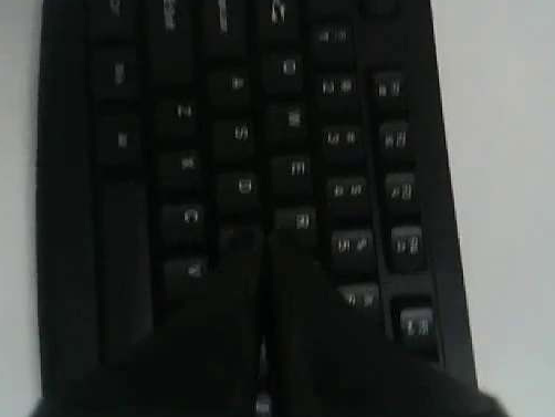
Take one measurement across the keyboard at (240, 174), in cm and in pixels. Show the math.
Actual span ≈ 14.3 cm
Opposite edges: (36, 179), (448, 170)
Apparent span = √((448 − 36)² + (179 − 170)²) = 412 px
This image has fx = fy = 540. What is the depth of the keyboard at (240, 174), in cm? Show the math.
Distance from the camera = focal length × actual span ÷ apparent span = 540 × 14.3 ÷ 412 = 18.7 cm
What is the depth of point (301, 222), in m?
0.185
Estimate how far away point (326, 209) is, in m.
0.187
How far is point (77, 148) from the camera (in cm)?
18.5
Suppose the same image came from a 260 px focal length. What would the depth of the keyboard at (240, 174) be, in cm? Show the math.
Distance from the camera = focal length × actual span ÷ apparent span = 260 × 14.3 ÷ 412 = 9.0 cm
